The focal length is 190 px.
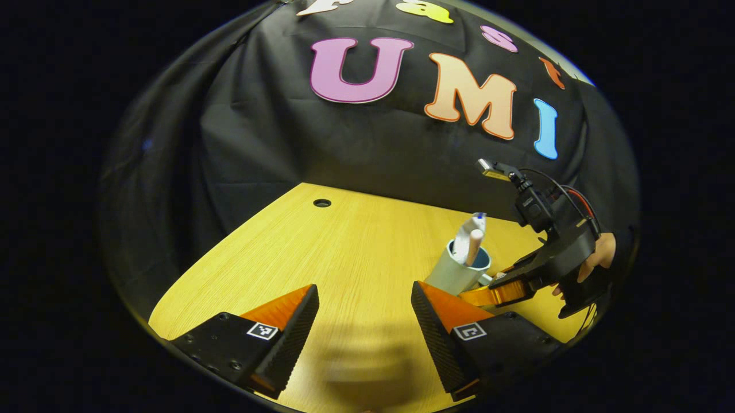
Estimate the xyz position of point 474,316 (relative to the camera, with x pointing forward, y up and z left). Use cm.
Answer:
(7.9, -7.4, -6.6)

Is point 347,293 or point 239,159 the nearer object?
point 347,293

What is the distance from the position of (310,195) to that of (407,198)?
35.4 centimetres

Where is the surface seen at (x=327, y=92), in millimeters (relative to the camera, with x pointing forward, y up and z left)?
(474, 430, 127)

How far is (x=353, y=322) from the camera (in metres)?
0.209

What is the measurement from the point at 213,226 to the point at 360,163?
3.131 ft

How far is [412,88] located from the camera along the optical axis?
442mm

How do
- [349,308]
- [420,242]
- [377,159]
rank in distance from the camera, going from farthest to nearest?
[377,159]
[420,242]
[349,308]

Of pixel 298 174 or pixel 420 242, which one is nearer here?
pixel 420 242

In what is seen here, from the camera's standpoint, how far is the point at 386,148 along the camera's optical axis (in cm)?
57.7

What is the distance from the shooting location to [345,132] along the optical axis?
0.558 meters

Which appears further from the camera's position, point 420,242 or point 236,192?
point 236,192

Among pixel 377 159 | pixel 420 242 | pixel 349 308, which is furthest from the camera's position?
pixel 377 159

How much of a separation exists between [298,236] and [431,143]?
51.2cm

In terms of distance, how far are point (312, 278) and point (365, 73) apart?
63.6 cm

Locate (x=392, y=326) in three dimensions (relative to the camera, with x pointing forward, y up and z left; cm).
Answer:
(20.8, -18.8, -3.6)

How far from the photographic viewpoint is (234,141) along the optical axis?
0.596 m

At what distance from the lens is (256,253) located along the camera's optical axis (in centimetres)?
29.5

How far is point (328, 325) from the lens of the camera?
197 millimetres

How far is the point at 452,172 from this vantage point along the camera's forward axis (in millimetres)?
597

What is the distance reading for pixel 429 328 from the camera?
0.286 ft

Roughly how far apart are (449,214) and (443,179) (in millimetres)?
146

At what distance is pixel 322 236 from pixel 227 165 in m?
0.694
